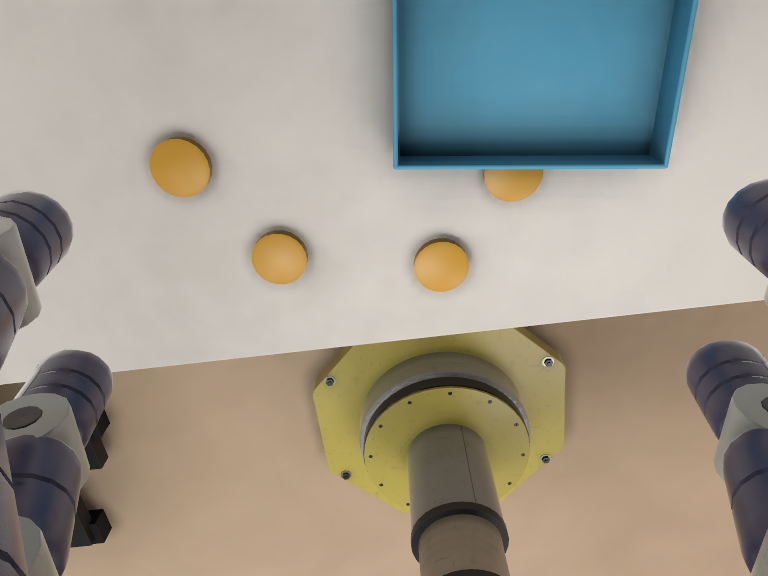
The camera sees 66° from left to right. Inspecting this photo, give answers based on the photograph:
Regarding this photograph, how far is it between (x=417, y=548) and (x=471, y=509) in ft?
0.427

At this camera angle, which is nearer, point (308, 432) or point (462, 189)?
point (462, 189)

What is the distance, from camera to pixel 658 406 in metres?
1.394

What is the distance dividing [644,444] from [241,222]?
1.347 m

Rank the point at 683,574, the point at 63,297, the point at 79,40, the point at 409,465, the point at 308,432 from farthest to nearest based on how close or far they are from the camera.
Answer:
1. the point at 683,574
2. the point at 308,432
3. the point at 409,465
4. the point at 63,297
5. the point at 79,40

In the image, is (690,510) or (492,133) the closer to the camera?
(492,133)

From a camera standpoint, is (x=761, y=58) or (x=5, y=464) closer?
(x=5, y=464)

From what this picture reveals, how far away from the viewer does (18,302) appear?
14.2 cm

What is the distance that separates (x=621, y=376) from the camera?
1.355 m

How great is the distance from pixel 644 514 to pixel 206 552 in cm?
117.3

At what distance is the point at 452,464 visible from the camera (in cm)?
110.6

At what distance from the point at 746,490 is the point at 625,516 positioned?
5.240ft

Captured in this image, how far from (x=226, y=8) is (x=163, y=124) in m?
0.081

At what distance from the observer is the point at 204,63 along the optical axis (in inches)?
13.97

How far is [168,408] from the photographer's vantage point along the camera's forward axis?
1.385 m

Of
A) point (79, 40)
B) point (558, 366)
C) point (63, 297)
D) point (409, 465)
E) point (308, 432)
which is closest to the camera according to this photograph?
point (79, 40)

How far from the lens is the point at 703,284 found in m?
0.424

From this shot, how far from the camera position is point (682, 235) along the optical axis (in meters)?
0.407

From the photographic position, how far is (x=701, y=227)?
40.4cm

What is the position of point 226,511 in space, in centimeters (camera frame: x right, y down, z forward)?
(-40.9, 58.0, 153.4)

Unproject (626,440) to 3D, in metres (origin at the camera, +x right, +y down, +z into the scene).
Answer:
(0.591, 0.372, 1.439)

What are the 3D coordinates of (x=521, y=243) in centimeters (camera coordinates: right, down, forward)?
(9.5, -3.1, 40.8)

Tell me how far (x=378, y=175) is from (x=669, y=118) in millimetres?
175
